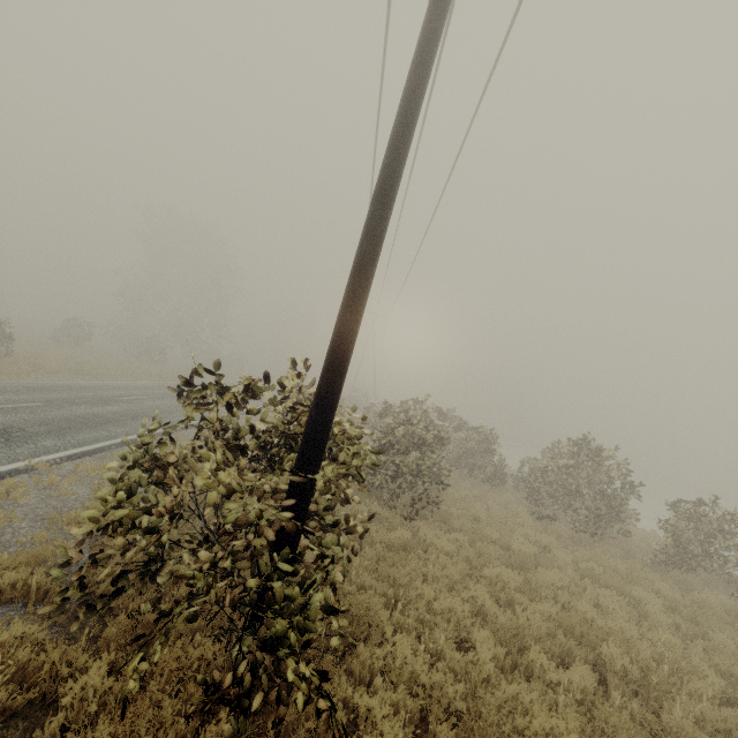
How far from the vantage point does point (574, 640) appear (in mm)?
6520

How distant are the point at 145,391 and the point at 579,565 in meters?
20.9

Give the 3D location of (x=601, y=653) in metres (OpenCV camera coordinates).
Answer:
(3.86, 4.72, 6.13)

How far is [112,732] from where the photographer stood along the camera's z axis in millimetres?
3100

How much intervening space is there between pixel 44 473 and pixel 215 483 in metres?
7.36

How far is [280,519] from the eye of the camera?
3174mm

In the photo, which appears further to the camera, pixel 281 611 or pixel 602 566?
pixel 602 566

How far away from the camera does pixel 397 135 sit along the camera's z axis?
3850 mm

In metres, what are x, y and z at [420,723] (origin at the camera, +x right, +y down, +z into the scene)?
(0.62, 4.25, 4.43)

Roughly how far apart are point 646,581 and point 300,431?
10.9m

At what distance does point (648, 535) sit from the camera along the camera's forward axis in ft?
52.5

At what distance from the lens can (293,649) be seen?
340 cm

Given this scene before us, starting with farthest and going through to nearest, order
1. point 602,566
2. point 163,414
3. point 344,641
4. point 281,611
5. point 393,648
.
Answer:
point 163,414, point 602,566, point 344,641, point 393,648, point 281,611

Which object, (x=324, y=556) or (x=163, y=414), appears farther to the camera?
(x=163, y=414)

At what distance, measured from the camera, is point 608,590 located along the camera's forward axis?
8445mm

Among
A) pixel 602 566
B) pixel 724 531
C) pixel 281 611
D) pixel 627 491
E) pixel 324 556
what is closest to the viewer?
pixel 281 611

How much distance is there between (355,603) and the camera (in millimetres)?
5438

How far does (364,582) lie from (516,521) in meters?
8.31

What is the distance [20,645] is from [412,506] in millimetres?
8237

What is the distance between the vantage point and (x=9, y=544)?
547 cm

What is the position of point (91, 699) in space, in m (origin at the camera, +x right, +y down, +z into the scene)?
(-2.59, 3.08, 3.44)

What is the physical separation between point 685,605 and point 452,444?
9.62 metres

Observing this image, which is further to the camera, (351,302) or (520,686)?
(520,686)
